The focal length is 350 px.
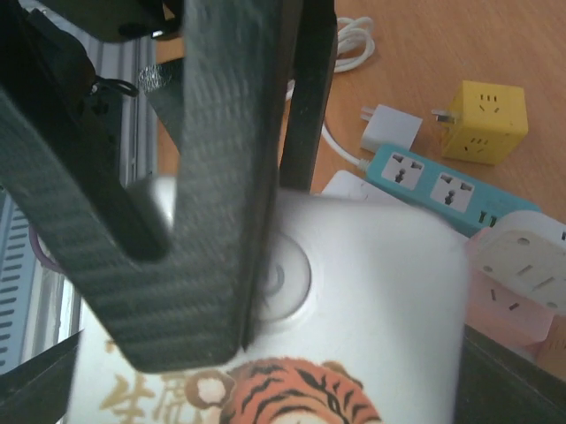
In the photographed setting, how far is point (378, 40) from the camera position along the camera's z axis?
46.3cm

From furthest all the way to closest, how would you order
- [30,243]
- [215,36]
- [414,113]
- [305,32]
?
1. [414,113]
2. [30,243]
3. [305,32]
4. [215,36]

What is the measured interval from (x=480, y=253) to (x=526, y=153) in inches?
9.02

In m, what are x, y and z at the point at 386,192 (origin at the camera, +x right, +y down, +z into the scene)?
(0.102, -0.017, 0.335)

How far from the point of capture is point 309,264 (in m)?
0.047

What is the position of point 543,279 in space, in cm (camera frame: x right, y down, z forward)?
(15.5, 4.1, 20.3)

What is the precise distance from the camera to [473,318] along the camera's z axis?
24.0 centimetres

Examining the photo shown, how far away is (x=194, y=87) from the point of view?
0.120 feet

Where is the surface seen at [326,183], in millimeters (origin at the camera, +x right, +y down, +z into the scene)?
(49, -28, 368)

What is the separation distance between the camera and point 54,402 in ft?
0.201

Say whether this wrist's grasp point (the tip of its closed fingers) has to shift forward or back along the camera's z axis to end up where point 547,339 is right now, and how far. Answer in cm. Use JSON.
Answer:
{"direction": "forward", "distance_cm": 15.8}

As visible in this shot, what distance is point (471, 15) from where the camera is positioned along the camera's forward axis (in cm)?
47.8

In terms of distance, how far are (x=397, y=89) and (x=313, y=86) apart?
1.223 ft

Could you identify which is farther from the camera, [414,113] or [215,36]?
[414,113]

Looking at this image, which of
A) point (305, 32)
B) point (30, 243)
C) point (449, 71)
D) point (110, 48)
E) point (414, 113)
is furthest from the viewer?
point (110, 48)

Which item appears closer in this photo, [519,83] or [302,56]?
[302,56]

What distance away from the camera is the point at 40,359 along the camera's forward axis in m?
0.065

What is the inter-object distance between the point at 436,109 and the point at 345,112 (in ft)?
0.352

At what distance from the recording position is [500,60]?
43.7 centimetres

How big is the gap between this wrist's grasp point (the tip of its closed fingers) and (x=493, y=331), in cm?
21.1

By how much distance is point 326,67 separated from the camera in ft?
0.310

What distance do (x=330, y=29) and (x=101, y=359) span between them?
0.092m

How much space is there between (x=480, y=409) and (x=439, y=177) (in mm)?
288

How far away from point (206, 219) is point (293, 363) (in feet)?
0.074

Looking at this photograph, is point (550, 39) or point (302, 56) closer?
point (302, 56)

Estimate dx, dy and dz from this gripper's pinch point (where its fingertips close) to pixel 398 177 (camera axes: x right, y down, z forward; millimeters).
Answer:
(112, -64, 238)

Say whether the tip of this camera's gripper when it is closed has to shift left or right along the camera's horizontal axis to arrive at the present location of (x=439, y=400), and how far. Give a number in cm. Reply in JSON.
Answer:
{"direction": "right", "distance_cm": 2.0}
